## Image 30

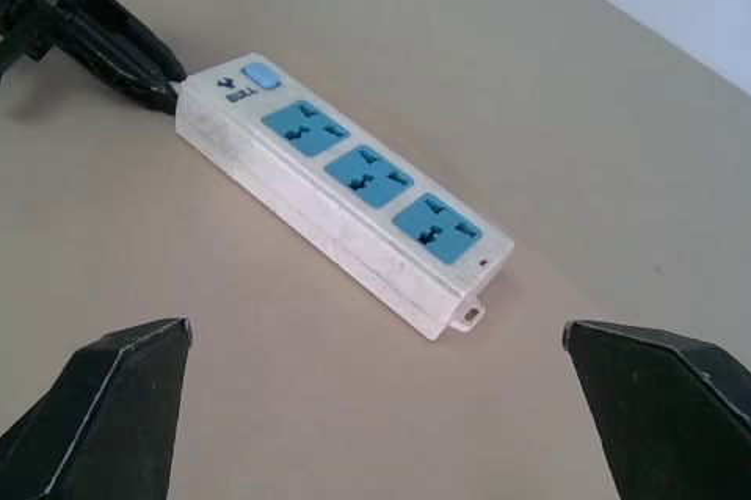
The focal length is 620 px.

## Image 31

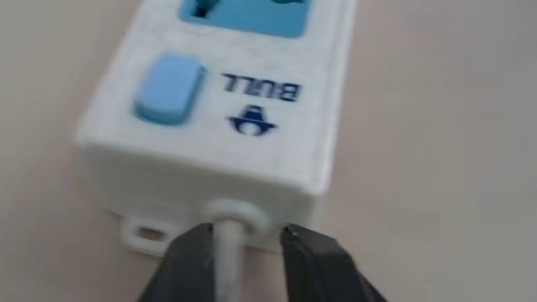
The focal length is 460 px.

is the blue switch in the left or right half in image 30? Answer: left
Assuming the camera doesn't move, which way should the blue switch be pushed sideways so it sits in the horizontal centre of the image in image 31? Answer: right
